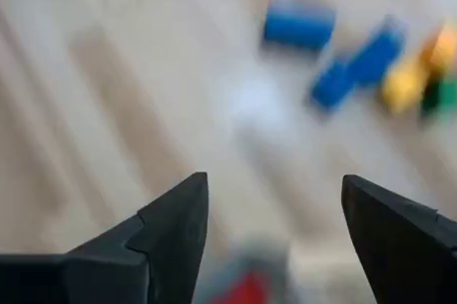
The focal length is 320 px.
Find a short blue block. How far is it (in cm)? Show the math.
Position in the image: (299, 20)
Opposite edges: (267, 17), (332, 30)
Size in pixels = sqrt((332 - 267)^2 + (30 - 17)^2) = 66 px
Physical size: about 6.6 cm
Distance from the camera = focal length * physical size / size in pixels = 320 * 6.6 / 66 = 32.0 cm
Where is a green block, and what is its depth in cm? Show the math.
Position in the image: (441, 95)
Opposite edges: (440, 79), (440, 117)
Size in pixels = 117 - 79 = 38 px
Physical size: about 4.0 cm
Distance from the camera = focal length * physical size / size in pixels = 320 * 4.0 / 38 = 33.7 cm
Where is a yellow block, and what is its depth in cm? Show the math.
Position in the image: (406, 79)
Opposite edges: (383, 99), (425, 71)
Size in pixels = sqrt((425 - 383)^2 + (99 - 71)^2) = 50 px
Physical size: about 5.2 cm
Distance from the camera = focal length * physical size / size in pixels = 320 * 5.2 / 50 = 33.3 cm
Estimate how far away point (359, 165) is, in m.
0.32
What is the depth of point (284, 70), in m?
0.33
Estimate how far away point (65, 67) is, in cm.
29.8
